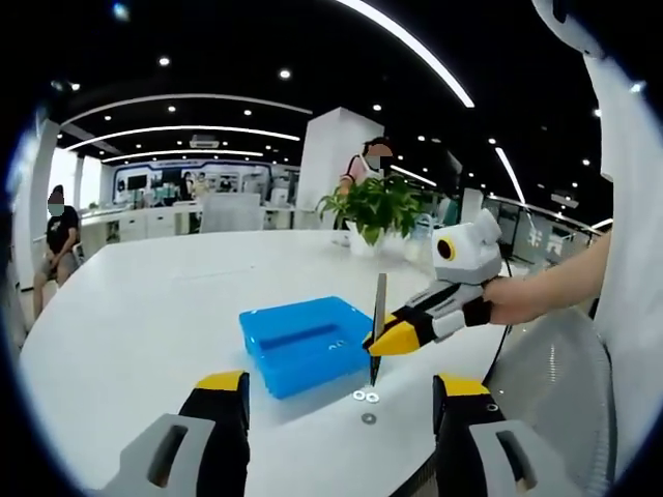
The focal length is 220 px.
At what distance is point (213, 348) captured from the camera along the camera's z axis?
258mm

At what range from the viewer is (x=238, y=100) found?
2.55 meters

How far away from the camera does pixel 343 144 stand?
2.90 metres

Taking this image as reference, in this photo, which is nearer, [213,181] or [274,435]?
[274,435]

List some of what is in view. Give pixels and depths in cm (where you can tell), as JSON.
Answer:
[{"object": "container", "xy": [294, 346], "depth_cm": 29.9}, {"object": "bench", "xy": [123, 310]}]

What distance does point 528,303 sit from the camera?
18.7cm

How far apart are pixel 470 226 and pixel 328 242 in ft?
2.78

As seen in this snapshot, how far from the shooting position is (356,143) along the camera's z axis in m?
3.00

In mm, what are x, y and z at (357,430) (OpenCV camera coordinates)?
(14, 167, 182)

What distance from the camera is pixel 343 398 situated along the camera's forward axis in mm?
226

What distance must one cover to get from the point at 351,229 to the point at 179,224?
2.48m

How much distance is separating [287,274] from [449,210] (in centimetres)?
171.8

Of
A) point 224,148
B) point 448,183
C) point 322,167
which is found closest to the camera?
point 448,183

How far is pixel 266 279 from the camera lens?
52.2 cm

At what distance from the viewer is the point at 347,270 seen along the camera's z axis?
67.5 cm

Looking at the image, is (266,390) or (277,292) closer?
(266,390)

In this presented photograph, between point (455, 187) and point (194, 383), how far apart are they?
2.22 meters

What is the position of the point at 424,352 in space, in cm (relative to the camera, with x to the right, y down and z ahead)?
(13.2, 13.6, 32.5)
